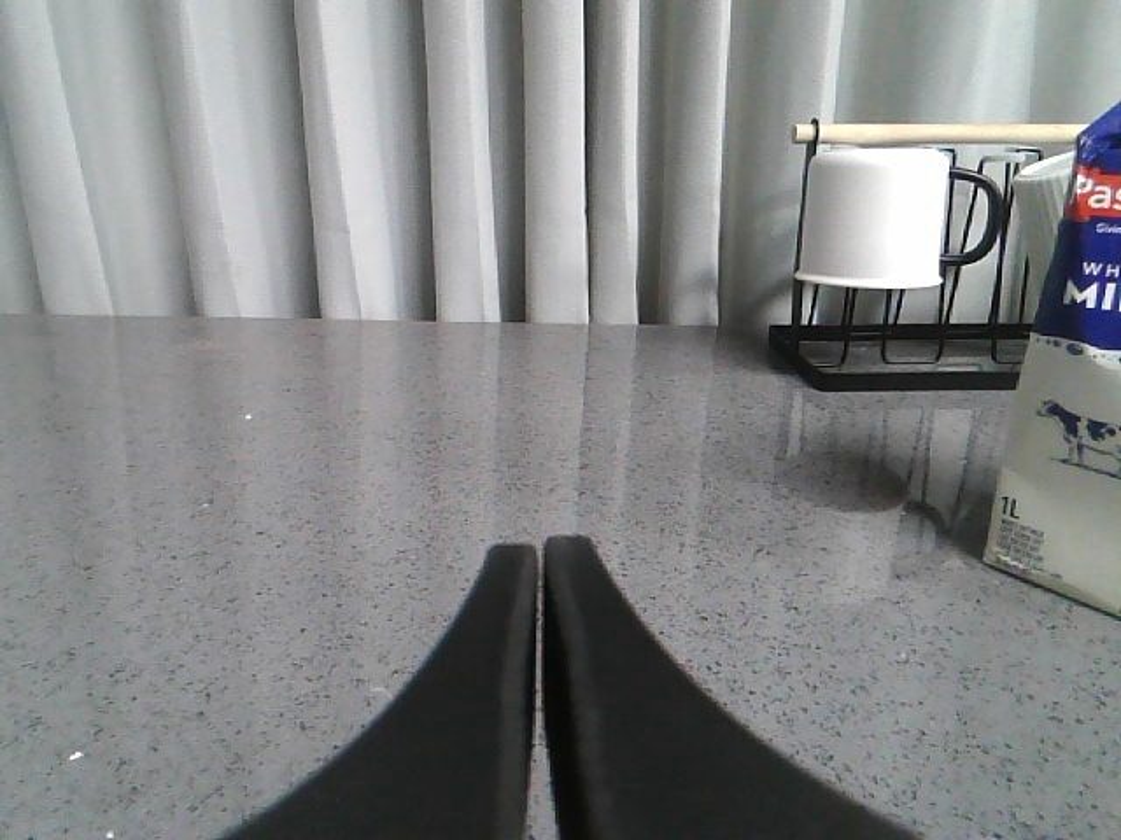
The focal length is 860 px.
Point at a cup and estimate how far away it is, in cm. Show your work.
Position in the image: (873, 214)
Opposite edges: (804, 213), (1000, 223)
Span in pixels = sqrt((1000 - 804)^2 + (223 - 213)^2) = 196 px
True span: about 12.6 cm
Depth = focal length * true span / span in pixels = 860 * 12.6 / 196 = 55.3 cm
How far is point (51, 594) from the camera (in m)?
0.36
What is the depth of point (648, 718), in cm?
7.2
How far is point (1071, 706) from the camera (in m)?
0.29
